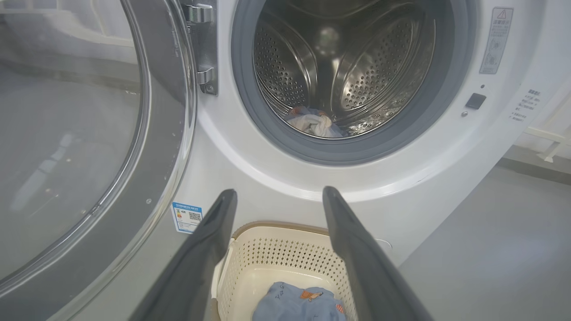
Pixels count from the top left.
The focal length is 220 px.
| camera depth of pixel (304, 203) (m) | 0.435 |
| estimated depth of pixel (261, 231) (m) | 0.463 |
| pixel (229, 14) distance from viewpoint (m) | 0.272 |
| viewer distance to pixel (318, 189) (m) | 0.432 |
